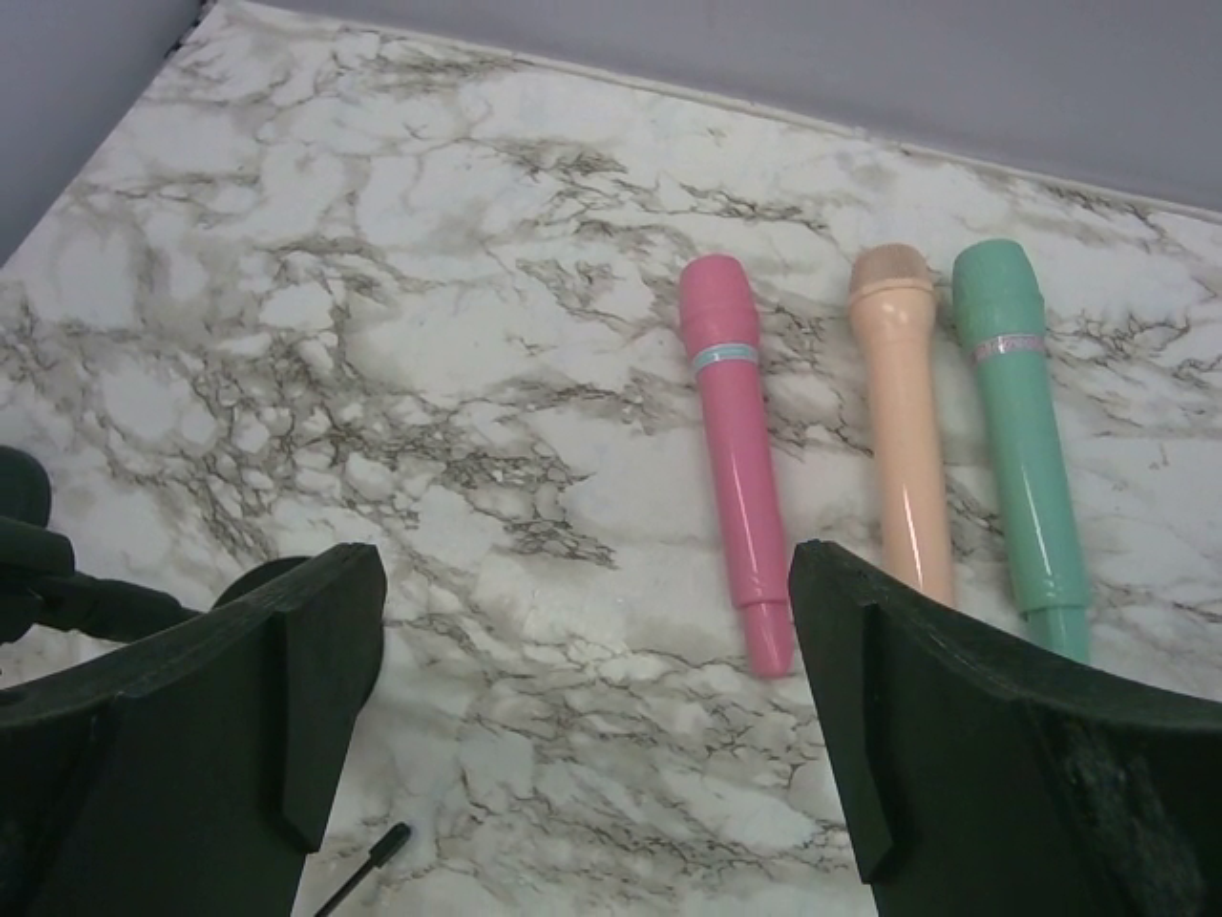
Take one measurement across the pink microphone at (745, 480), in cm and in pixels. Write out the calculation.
Real size ≈ 23.4 cm
Edge pixels: (708, 256), (778, 676)
Apparent size = sqrt((778 - 708)^2 + (676 - 256)^2) = 426 px
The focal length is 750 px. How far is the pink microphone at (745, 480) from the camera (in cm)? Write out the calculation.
Distance from the camera = focal length * real size / apparent size = 750 * 23.4 / 426 = 41.2 cm
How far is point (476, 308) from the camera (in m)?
0.494
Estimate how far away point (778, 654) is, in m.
0.366
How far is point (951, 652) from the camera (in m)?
0.087
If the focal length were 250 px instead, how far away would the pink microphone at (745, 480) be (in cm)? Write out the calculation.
Distance from the camera = focal length * real size / apparent size = 250 * 23.4 / 426 = 13.7 cm
